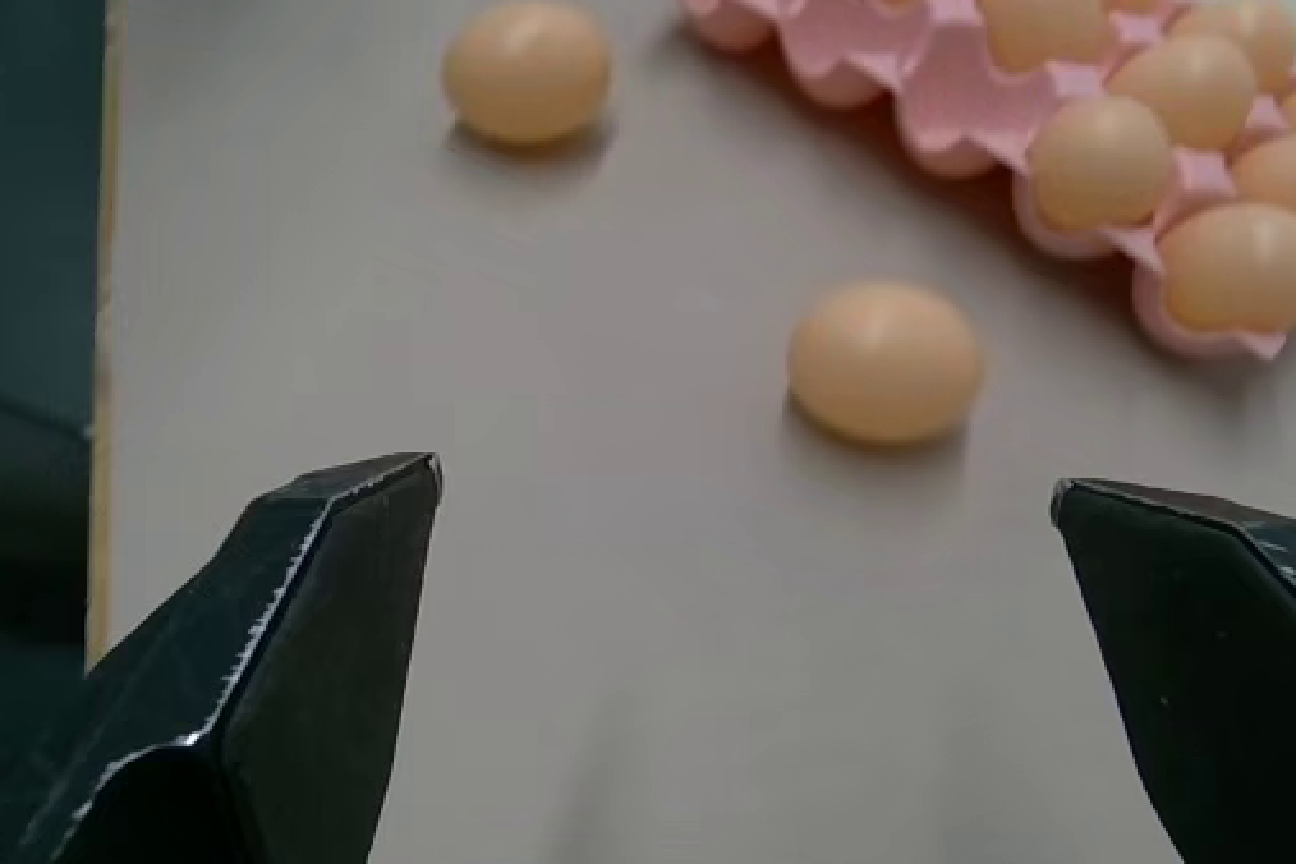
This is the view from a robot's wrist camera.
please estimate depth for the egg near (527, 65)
Depth: 0.273 meters.
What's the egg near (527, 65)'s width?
Around 0.046 meters across.
